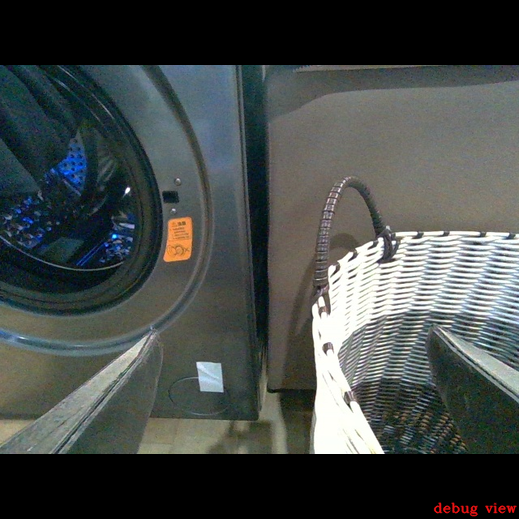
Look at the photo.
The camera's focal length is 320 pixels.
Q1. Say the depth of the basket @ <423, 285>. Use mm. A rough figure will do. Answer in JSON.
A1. {"value_mm": 409}

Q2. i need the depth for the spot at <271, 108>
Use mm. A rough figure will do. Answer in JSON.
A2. {"value_mm": 351}

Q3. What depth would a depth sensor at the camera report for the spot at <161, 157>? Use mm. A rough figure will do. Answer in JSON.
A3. {"value_mm": 361}

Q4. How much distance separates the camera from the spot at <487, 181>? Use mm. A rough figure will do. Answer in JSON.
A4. {"value_mm": 370}

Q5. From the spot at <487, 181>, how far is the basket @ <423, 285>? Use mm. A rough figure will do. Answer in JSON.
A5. {"value_mm": 140}

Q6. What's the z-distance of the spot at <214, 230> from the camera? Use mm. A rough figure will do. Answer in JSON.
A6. {"value_mm": 402}

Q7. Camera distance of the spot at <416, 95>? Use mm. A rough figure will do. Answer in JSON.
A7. {"value_mm": 330}

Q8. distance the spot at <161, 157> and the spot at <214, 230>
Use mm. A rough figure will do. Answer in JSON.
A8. {"value_mm": 104}

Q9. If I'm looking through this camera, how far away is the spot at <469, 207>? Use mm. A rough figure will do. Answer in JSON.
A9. {"value_mm": 387}

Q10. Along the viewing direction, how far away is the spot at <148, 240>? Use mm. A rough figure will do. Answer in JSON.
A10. {"value_mm": 421}

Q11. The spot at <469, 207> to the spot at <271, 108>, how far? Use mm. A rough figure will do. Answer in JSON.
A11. {"value_mm": 265}

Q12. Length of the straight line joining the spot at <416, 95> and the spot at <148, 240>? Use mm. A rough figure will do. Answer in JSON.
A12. {"value_mm": 352}

